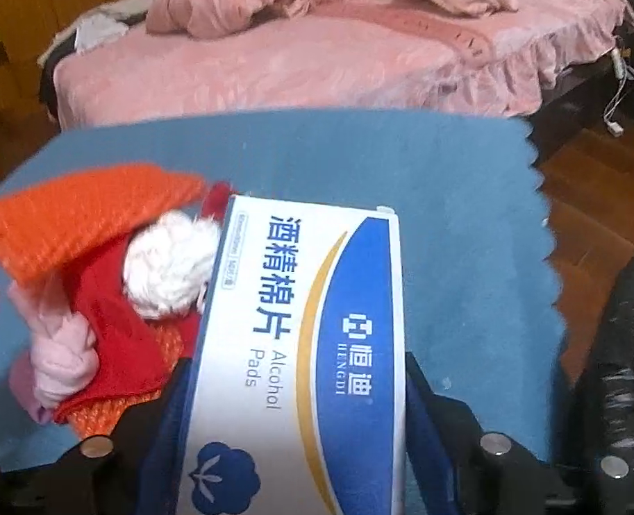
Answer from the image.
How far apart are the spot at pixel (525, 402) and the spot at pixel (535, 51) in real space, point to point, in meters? The distance is about 0.989 m.
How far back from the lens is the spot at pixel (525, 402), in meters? Close to 0.180 m.
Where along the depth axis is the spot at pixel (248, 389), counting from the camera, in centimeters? Roughly 9.9 cm.
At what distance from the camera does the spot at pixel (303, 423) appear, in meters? Estimated at 0.096 m.
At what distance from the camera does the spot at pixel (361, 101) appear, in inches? 24.7 in, roughly.
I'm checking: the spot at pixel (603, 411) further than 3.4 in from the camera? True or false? True.
